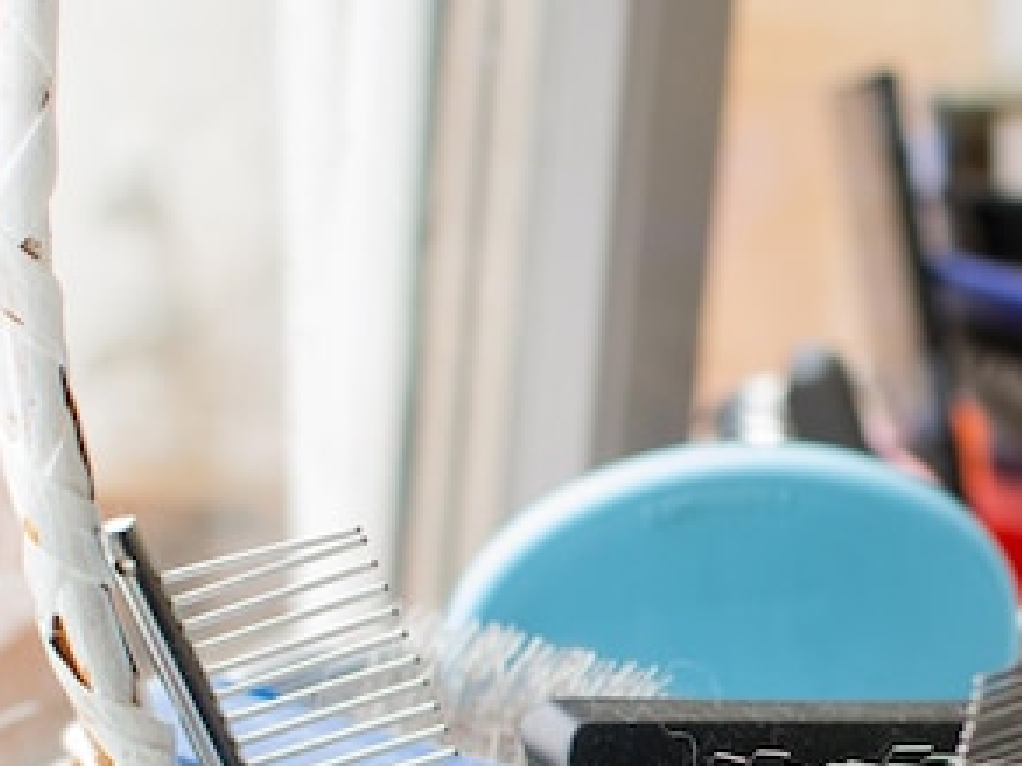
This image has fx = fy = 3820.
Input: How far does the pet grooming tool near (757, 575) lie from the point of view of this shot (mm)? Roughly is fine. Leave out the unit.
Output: 819
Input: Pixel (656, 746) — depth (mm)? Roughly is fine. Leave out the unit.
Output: 693
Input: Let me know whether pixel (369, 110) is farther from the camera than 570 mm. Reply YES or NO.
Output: YES
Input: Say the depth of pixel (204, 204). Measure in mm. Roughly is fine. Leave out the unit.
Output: 994
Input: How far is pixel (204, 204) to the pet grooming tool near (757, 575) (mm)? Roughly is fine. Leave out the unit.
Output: 247
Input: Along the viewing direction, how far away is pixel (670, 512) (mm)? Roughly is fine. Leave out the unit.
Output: 816
